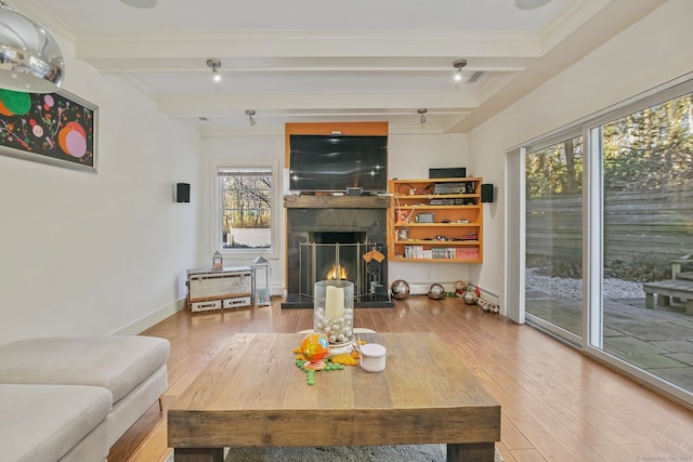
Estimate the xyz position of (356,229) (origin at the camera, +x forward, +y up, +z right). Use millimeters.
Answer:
(4867, 16, 156)

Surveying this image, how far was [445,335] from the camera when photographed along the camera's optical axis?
335cm

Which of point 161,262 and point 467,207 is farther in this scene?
point 467,207

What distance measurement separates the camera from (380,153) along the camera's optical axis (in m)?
4.89

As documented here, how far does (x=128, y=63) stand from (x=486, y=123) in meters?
4.28

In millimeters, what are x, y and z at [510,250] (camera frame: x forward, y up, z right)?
(4020, -244, 2058)

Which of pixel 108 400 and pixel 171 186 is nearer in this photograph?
pixel 108 400

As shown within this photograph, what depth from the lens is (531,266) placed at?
377cm

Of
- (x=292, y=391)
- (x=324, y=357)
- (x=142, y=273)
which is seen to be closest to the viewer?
(x=292, y=391)

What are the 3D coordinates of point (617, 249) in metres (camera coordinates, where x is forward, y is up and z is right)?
(2.61, -0.15, 2.21)

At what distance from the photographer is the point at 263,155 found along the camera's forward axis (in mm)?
5203

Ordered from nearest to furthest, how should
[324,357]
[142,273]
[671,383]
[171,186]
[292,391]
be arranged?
1. [292,391]
2. [324,357]
3. [671,383]
4. [142,273]
5. [171,186]

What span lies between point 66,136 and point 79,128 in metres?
0.18

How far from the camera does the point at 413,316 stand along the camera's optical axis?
4059mm

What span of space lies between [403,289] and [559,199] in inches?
94.9

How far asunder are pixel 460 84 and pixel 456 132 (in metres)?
1.55

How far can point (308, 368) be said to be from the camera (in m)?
1.49

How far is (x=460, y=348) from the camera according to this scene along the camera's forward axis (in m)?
3.00

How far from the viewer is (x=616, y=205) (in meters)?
2.61

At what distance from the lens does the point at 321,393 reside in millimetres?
1291

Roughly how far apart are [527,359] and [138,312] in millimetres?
3879

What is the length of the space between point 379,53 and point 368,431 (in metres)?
2.68
